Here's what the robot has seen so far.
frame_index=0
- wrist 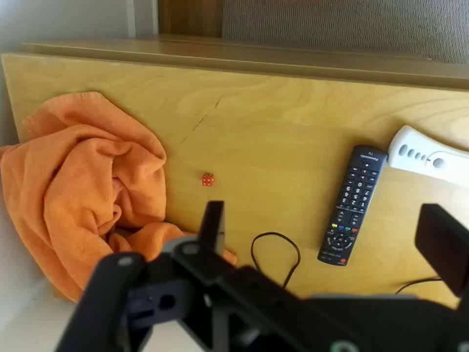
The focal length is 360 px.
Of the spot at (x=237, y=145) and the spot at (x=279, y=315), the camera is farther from the spot at (x=237, y=145).
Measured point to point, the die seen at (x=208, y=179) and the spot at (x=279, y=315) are 52cm apart.
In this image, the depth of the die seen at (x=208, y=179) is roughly 59cm.
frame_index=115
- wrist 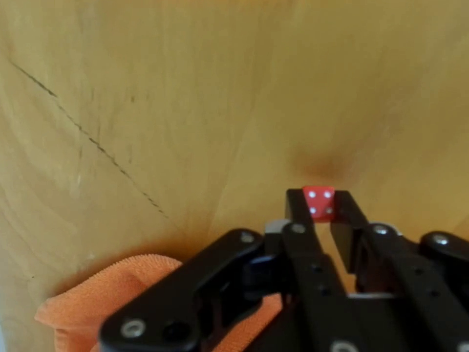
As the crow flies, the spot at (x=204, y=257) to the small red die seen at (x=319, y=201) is 7cm.
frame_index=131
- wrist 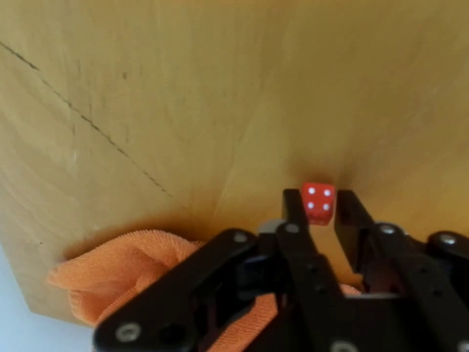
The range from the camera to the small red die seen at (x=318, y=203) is 16cm.
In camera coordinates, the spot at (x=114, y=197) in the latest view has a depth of 21cm.
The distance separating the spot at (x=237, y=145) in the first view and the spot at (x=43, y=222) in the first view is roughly 32cm.
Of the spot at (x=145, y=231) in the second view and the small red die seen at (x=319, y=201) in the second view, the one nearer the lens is the small red die seen at (x=319, y=201) in the second view.
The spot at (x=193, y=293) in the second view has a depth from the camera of 9cm.
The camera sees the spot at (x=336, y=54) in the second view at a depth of 14cm.
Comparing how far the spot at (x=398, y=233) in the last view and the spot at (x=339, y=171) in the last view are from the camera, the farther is the spot at (x=339, y=171) in the last view.
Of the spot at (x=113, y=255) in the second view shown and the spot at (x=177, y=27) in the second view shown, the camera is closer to the spot at (x=177, y=27) in the second view shown.
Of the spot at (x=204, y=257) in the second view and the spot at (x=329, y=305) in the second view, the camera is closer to the spot at (x=329, y=305) in the second view.
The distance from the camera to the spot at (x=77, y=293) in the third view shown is 31cm.
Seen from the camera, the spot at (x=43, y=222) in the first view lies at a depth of 57cm.
